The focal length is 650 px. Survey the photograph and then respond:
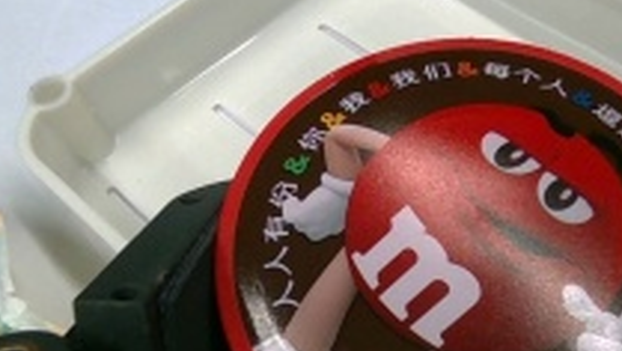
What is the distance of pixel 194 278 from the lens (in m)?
0.083

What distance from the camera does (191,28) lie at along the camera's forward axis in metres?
0.284

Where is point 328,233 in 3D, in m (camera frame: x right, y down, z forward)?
(0.003, 0.008, 0.087)

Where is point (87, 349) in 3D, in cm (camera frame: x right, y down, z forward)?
(-2.4, 1.9, 7.4)

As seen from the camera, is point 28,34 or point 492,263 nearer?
point 492,263

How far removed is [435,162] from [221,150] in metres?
0.190

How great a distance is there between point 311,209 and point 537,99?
3.8 cm

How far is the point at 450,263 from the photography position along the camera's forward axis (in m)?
0.082

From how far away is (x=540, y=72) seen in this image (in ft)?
0.317

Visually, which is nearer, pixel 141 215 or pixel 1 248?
pixel 1 248

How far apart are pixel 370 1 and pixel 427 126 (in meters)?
0.230

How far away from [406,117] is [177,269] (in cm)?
3.9

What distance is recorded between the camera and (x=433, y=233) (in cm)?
8.5

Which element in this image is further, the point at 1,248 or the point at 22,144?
the point at 22,144

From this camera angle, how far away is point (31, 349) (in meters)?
0.072

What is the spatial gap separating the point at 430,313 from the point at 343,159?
0.086 feet

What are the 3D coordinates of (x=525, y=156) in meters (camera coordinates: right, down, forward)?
(0.031, -0.003, 0.089)

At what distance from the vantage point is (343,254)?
8.5 cm

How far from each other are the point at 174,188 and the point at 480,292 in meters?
0.201

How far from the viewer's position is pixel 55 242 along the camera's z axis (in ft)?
0.863

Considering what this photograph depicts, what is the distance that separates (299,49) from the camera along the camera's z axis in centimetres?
30.0

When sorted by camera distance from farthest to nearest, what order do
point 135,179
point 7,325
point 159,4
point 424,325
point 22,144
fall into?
point 159,4
point 135,179
point 22,144
point 7,325
point 424,325

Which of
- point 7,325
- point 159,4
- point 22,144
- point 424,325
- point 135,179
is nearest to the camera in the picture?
point 424,325
